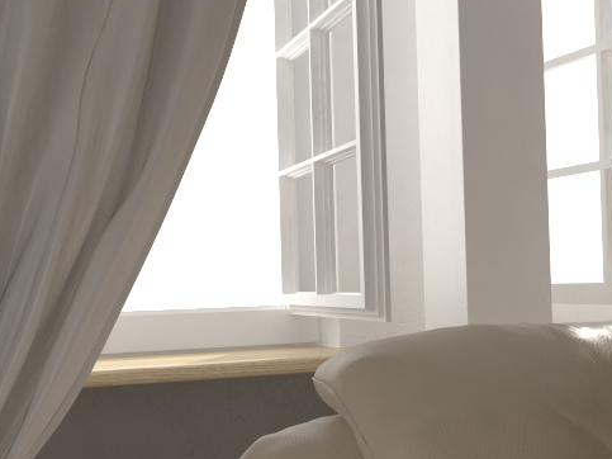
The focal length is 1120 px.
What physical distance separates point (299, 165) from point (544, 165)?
518 millimetres

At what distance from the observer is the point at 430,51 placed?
2406 mm

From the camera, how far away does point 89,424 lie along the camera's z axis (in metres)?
2.36

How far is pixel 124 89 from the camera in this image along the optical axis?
65.5 inches

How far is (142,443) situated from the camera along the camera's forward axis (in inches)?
94.0

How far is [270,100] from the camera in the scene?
2677 millimetres

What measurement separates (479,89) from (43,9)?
0.97 meters

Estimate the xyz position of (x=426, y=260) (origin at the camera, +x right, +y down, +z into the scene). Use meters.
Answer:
(0.26, 0.07, 2.43)

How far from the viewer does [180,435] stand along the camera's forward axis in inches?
95.1

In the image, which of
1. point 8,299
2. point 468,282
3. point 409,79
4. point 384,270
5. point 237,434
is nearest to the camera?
point 8,299

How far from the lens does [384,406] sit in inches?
44.4

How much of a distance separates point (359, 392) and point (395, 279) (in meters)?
1.44

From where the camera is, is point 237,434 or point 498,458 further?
point 237,434

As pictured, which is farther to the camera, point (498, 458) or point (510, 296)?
point (510, 296)

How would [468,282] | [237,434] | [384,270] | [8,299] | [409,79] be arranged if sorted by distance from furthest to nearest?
[409,79] > [237,434] > [468,282] > [384,270] > [8,299]

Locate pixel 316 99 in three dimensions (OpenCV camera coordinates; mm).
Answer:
(22, -265, 2305)

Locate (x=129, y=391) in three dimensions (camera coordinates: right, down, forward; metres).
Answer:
(-0.36, 0.34, 2.39)

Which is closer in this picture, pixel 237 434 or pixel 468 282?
pixel 468 282

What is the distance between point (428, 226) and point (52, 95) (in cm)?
98

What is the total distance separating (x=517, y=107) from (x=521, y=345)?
1205 millimetres

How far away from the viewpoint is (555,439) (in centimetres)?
106

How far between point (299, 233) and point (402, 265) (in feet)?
0.83

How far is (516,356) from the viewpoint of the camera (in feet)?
3.84
